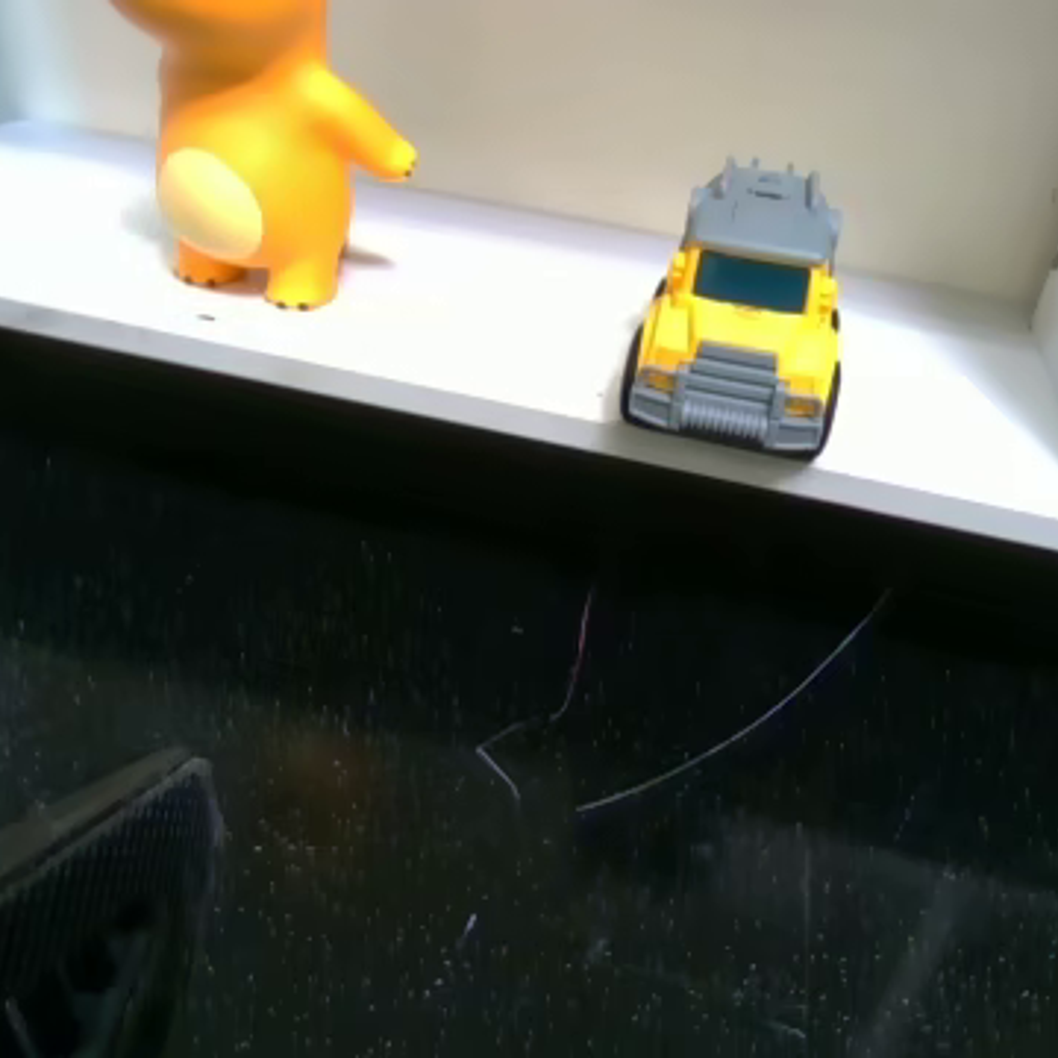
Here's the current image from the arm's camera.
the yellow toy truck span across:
54 mm
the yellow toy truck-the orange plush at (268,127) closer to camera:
the yellow toy truck
